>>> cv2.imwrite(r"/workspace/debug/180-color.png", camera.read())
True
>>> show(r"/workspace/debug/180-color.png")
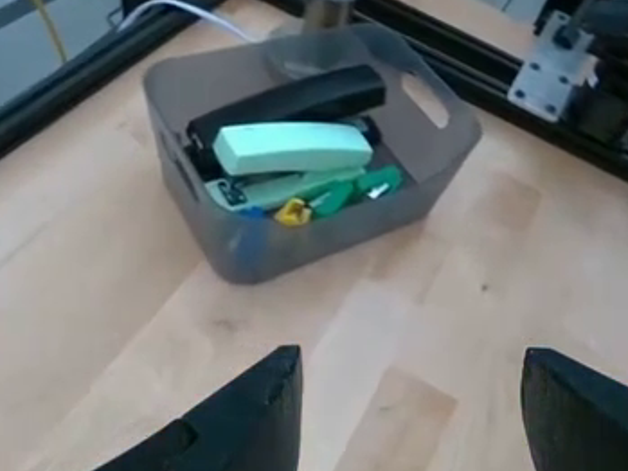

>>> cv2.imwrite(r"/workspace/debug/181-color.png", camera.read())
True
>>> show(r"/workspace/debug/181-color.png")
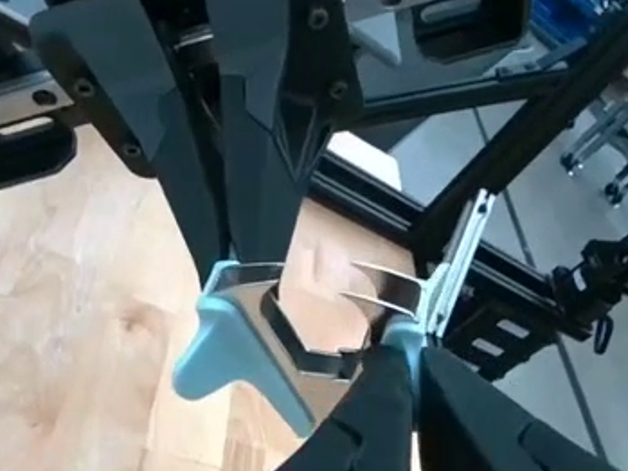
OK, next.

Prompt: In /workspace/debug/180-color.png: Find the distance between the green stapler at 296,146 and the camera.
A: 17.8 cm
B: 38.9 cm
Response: B

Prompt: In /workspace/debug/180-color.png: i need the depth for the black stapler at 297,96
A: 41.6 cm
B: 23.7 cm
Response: A

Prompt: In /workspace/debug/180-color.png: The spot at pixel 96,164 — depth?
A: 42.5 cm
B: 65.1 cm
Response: A

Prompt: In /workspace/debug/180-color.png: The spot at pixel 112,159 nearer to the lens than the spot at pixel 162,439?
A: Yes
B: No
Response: B

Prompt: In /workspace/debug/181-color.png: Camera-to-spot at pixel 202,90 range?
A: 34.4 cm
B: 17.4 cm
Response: B

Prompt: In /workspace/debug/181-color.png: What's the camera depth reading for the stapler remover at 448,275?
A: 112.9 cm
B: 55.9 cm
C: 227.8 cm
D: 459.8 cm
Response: B

